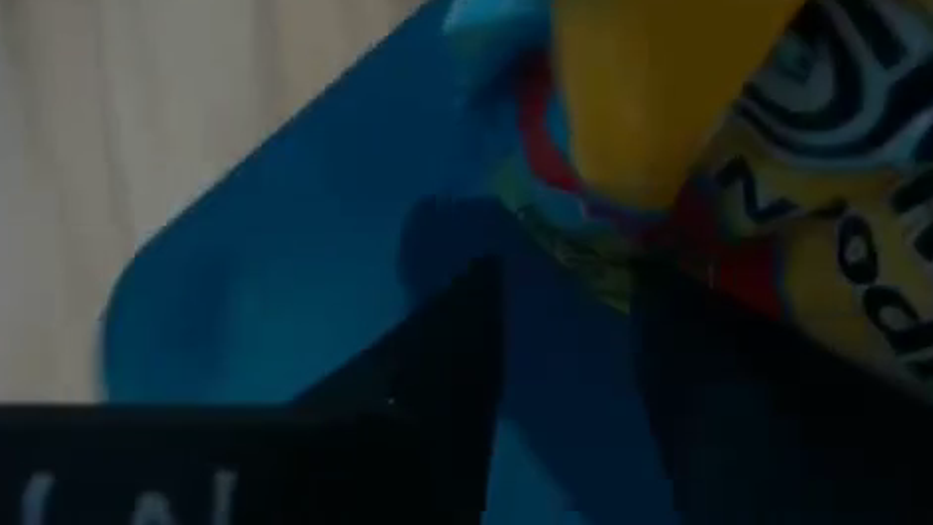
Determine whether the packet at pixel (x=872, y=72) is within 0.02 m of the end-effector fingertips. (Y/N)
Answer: N.
